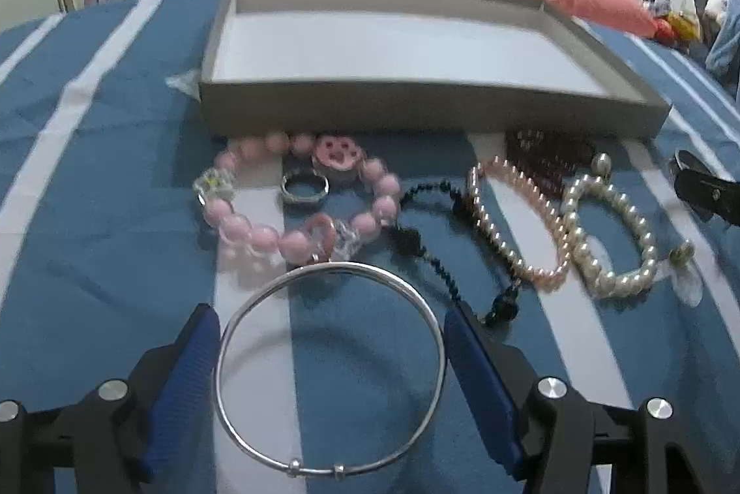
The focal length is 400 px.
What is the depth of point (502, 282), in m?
0.154
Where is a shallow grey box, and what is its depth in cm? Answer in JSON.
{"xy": [304, 51], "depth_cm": 26.9}
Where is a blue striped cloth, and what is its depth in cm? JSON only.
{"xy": [54, 145], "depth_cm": 19.5}
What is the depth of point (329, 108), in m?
0.193
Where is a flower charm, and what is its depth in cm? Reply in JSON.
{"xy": [213, 183], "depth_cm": 17.0}
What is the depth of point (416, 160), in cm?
19.9
